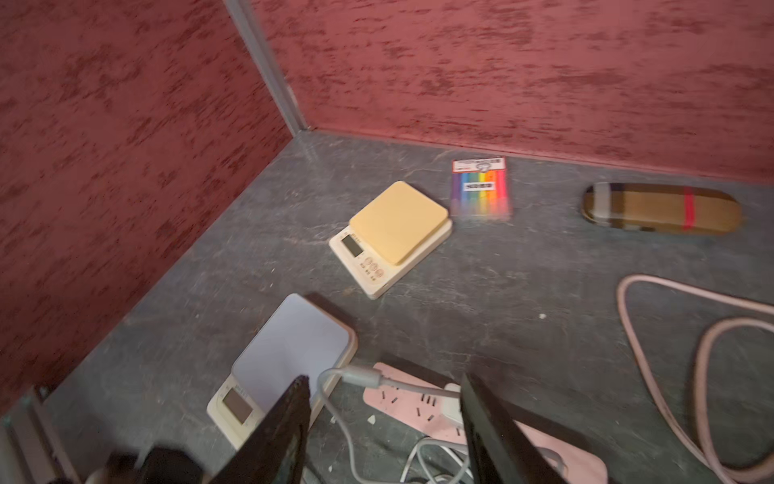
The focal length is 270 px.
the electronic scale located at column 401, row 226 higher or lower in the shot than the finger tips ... higher
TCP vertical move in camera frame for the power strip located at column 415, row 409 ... down
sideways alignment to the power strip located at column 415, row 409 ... right: 34 mm
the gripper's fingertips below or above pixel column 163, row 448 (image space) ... above
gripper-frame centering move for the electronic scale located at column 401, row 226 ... right: 28 mm; down: 92 mm
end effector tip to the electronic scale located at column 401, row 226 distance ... 348 mm
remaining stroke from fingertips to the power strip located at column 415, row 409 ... 122 mm
